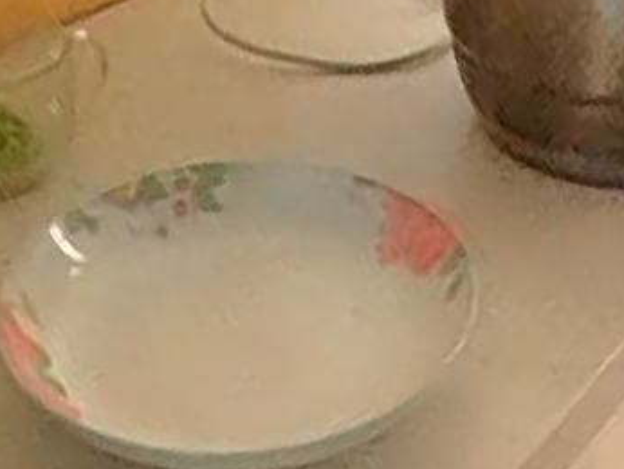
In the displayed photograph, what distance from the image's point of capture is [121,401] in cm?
60.5

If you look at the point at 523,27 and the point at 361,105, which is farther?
the point at 361,105

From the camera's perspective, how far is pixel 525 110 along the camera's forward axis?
0.68m

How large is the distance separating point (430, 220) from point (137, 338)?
155 mm

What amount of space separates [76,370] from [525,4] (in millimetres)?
296

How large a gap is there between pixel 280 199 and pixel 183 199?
0.05m

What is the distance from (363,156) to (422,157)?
0.05m

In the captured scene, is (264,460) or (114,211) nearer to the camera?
(264,460)

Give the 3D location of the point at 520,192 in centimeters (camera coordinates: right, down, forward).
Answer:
(12.0, -2.5, 69.3)

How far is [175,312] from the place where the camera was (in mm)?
623

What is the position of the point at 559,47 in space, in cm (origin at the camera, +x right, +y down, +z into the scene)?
(13.3, -10.1, 64.6)

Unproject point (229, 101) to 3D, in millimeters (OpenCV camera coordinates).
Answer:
(-51, -83, 777)

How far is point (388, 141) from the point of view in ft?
2.80

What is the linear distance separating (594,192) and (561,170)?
24mm

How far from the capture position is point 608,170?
0.67m

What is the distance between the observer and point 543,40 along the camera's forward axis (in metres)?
0.65

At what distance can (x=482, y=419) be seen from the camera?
1.761ft

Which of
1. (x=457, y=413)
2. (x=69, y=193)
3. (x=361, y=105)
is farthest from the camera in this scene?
(x=361, y=105)

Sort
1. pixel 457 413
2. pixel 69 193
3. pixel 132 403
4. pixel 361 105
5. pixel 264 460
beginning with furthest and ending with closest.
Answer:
pixel 361 105 → pixel 69 193 → pixel 132 403 → pixel 457 413 → pixel 264 460

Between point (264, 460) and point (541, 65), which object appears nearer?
point (264, 460)

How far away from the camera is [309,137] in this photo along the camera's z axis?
2.672ft

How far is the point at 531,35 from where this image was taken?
2.136 ft

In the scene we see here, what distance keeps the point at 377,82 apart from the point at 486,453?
37.0 cm
